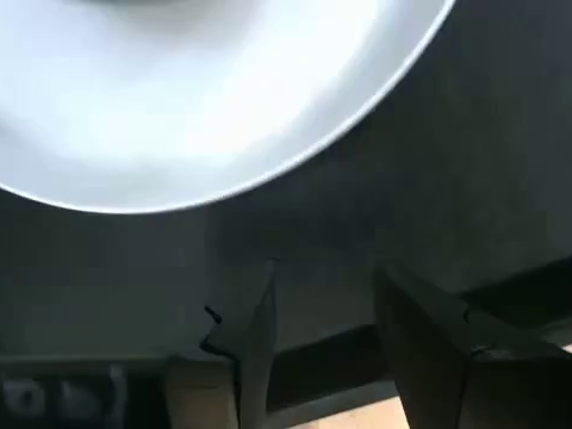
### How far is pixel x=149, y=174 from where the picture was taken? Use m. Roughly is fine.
around 0.15 m

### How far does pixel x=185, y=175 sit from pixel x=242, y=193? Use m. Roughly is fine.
around 0.03 m

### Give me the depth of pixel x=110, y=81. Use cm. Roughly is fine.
around 16 cm

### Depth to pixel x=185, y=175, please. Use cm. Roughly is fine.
around 15 cm

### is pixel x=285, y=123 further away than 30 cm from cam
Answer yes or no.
no

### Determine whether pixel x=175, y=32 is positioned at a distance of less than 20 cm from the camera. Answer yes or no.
yes

